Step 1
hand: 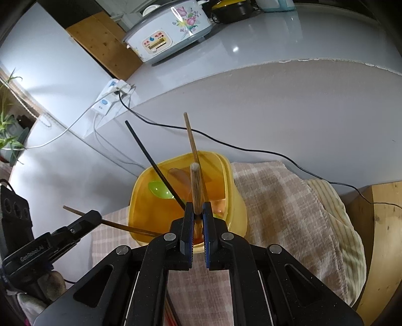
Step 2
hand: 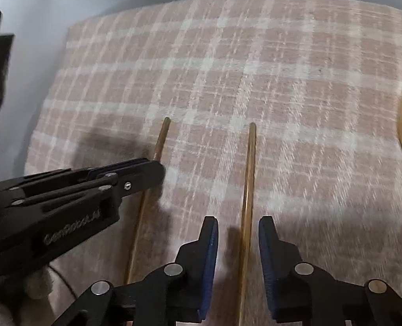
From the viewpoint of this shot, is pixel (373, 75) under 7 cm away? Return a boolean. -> false
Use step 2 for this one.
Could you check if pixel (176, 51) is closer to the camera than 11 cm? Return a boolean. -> false
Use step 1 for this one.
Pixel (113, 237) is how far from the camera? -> about 37.9 cm
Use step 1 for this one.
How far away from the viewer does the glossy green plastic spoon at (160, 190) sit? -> about 23.0 cm
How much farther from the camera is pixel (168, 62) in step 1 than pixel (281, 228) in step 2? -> 20.5 cm
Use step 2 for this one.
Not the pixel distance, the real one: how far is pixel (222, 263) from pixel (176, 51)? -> about 18.4 cm
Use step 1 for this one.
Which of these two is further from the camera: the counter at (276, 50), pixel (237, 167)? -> pixel (237, 167)
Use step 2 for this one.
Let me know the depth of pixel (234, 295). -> about 14.1 cm
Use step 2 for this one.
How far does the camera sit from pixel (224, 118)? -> about 17.3 cm
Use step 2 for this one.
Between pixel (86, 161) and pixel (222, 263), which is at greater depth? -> pixel (86, 161)
